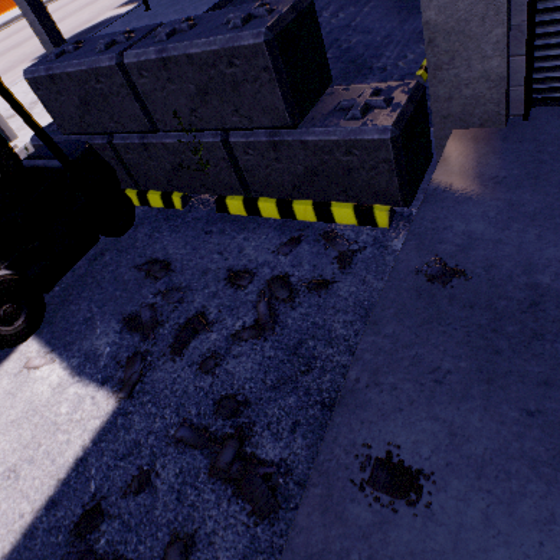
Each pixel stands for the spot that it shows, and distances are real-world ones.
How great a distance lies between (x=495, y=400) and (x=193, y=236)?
3.76m

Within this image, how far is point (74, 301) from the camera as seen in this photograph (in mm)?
5283

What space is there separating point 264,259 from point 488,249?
2.18 metres

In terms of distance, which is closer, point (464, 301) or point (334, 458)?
point (334, 458)

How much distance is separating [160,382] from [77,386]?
0.89 metres

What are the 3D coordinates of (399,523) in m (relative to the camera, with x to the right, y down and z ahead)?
(0.64, 1.29, 2.53)

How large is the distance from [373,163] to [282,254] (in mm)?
1273

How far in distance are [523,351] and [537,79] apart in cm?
294

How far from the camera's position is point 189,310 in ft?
15.0

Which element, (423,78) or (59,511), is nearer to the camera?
(59,511)

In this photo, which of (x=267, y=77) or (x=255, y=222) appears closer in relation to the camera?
(x=267, y=77)

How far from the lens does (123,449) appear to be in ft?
12.2

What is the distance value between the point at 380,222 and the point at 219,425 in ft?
7.89

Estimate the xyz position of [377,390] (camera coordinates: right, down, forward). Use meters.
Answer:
(0.62, 0.70, 2.98)

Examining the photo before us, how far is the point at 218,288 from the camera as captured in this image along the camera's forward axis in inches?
184

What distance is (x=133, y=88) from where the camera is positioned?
522 cm

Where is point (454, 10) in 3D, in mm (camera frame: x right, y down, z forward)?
(1496, -2316, 3821)

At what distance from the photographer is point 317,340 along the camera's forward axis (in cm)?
384

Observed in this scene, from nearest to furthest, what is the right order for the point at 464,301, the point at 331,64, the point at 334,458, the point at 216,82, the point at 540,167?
the point at 334,458 → the point at 464,301 → the point at 540,167 → the point at 216,82 → the point at 331,64

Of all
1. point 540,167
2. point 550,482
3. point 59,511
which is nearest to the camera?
point 550,482

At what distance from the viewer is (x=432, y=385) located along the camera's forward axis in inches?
113

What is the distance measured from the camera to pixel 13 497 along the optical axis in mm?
3728

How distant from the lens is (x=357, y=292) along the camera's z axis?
13.3ft
